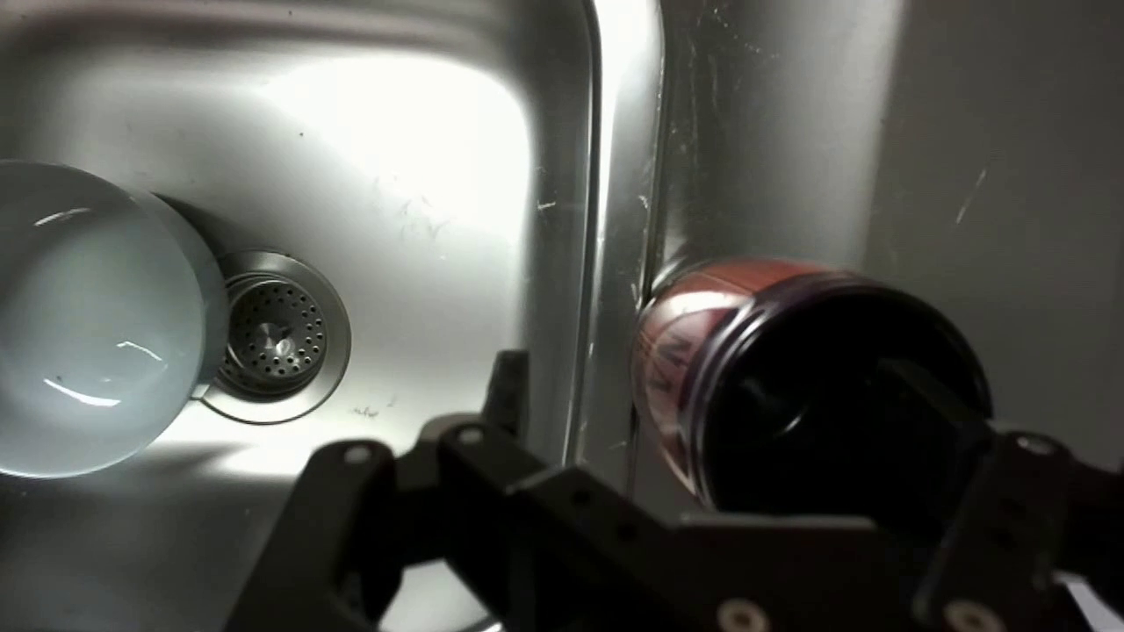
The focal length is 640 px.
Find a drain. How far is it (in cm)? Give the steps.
Pixel: (291, 332)
Edges: (270, 422), (290, 257)
Span in pixels = √((290 − 270)² + (422 − 257)²) = 166 px
True span ≈ 11.4 cm
Distance = focal length × true span ÷ span in pixels = 640 × 11.4 ÷ 166 = 44.0 cm
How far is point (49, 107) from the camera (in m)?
0.408
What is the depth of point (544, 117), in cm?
41.2
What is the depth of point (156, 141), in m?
0.415
